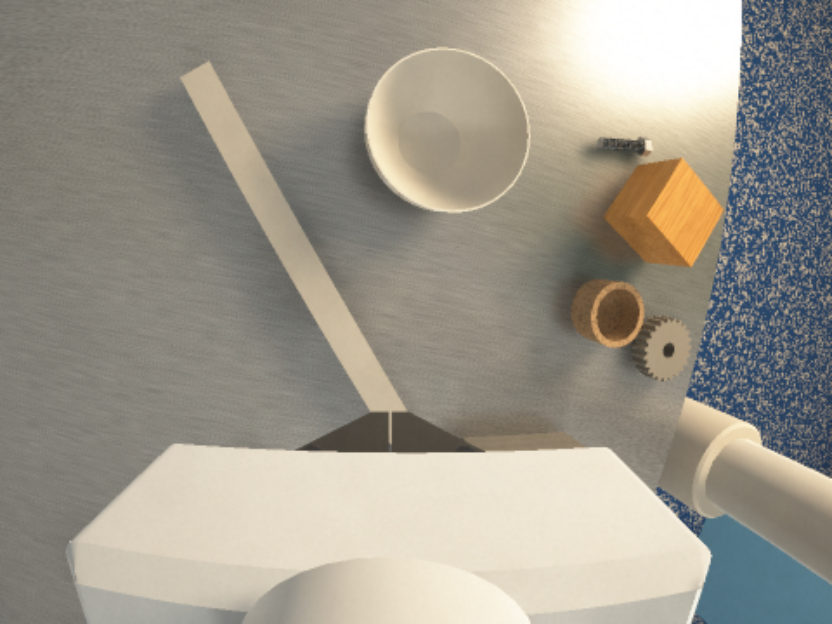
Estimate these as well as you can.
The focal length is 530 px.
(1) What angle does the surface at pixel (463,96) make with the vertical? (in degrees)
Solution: 41 degrees
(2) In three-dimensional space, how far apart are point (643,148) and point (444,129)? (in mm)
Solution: 145 mm
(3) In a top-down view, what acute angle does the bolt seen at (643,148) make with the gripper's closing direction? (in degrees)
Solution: 3 degrees
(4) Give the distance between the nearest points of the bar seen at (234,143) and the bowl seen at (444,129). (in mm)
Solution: 51 mm
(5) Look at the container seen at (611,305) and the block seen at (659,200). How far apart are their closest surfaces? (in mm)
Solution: 31 mm
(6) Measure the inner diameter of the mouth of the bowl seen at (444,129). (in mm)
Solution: 89 mm
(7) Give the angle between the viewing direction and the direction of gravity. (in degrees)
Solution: 15 degrees
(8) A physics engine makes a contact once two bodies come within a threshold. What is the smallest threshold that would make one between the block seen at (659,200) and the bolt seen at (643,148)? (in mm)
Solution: 6 mm
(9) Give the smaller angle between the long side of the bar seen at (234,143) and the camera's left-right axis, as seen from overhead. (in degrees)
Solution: 61 degrees
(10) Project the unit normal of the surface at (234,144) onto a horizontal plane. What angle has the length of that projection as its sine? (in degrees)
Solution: 0 degrees
